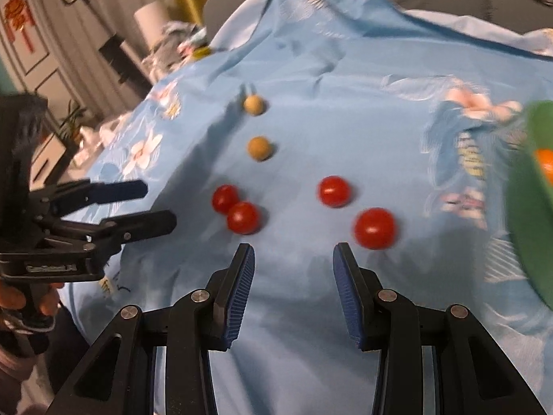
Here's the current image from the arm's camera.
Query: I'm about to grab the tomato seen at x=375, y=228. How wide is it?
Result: About 3.3 cm
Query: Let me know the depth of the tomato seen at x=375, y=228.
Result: About 16.2 cm
